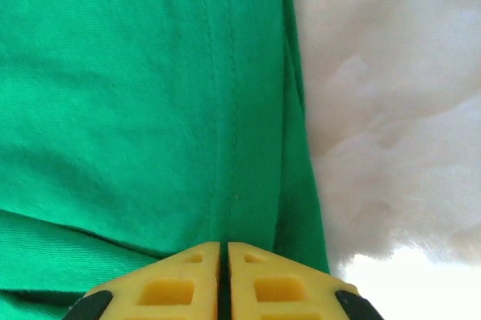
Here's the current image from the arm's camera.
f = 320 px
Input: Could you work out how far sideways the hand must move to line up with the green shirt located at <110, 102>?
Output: 3.9cm left, approximately.
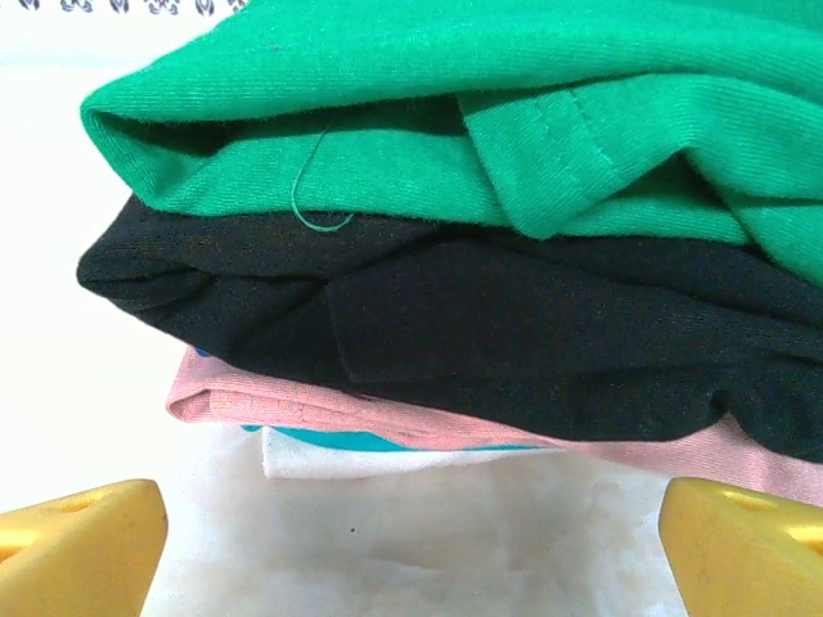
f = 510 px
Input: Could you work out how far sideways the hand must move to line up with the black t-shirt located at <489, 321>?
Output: 1.6cm right, approximately.
